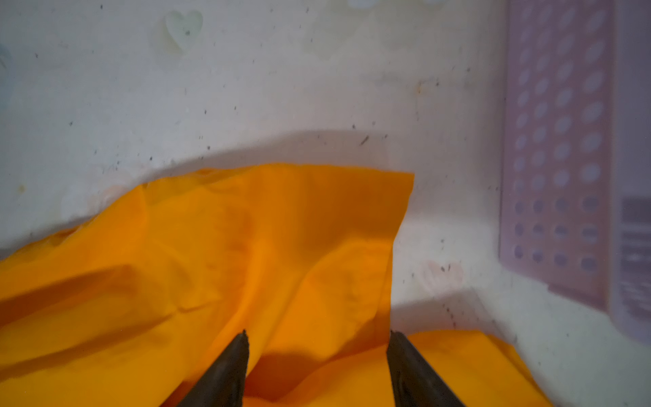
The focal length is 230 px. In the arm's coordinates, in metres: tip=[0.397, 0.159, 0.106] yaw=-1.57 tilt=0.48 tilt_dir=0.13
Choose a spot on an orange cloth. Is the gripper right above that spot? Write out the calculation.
Orange cloth: pixel (215, 253)
Spot straight below the gripper: (323, 287)
Gap right in the image ≈ -0.075 m
Gap up in the image ≈ 0.026 m
Image right, in the arm's axes = (cos(yaw), sin(yaw)) = (cos(-1.57), sin(-1.57)) = (0.001, -1.000)
Image up, in the arm's axes = (-sin(yaw), cos(yaw)) = (1.000, 0.001)
Move = gap right × image right + gap up × image up = -0.075 × (0.001, -1.000) + 0.026 × (1.000, 0.001) = (0.026, 0.075) m
Goal = tip + move = (0.397, 0.159) + (0.026, 0.075) = (0.423, 0.234) m
Length of the move = √(0.026² + 0.075²) = 0.079 m
Lined up (within 0.02 m)? 0.079 ≥ 0.02, so no
